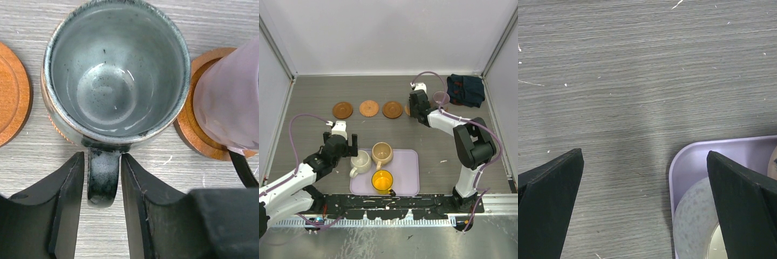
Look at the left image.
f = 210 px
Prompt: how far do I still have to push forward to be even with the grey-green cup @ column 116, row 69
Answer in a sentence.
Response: Measured along the approach axis, the fingertips are short of the grey-green cup @ column 116, row 69 by 5.2 centimetres.

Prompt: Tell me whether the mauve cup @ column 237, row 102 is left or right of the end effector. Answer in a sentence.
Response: For alignment with the mauve cup @ column 237, row 102, the direction of travel is right.

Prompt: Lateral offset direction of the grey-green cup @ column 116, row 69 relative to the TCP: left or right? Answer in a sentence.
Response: Relative to the end effector, the grey-green cup @ column 116, row 69 falls on the right.

